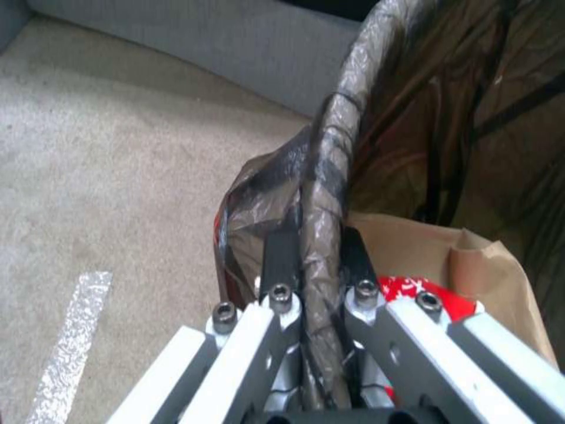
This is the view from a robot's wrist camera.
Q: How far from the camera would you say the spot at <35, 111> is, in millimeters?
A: 544
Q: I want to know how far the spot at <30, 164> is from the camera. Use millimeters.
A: 500
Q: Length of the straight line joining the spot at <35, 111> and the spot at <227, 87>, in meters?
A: 0.374
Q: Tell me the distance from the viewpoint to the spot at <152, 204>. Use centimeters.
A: 51.2
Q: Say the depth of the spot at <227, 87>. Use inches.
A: 25.9
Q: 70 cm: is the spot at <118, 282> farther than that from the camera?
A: no
